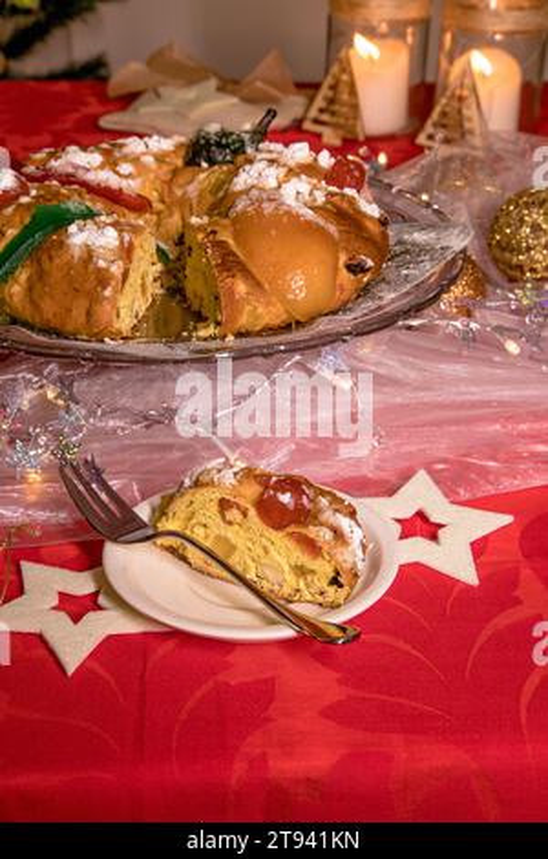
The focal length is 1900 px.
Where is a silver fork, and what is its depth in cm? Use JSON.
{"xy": [139, 530], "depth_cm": 94.6}
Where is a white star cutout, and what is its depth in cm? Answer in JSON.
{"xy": [448, 536], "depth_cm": 101.3}
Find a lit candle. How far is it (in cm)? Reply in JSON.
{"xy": [382, 83], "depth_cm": 169.4}
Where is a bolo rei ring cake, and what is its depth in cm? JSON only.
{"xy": [269, 532], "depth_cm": 93.1}
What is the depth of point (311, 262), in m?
1.093
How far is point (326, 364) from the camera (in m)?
1.111
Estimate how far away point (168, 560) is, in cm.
95.9
